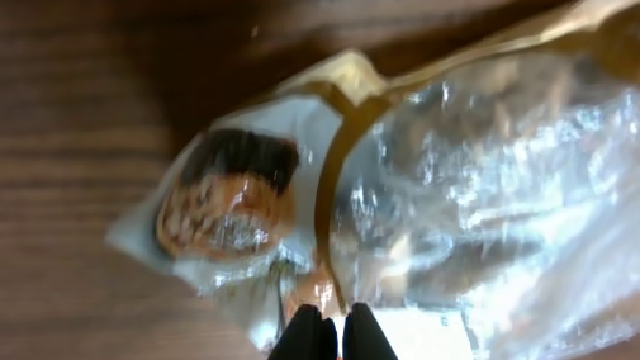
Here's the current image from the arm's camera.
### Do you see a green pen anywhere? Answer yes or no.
no

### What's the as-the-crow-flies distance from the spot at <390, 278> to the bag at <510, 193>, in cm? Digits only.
3.9

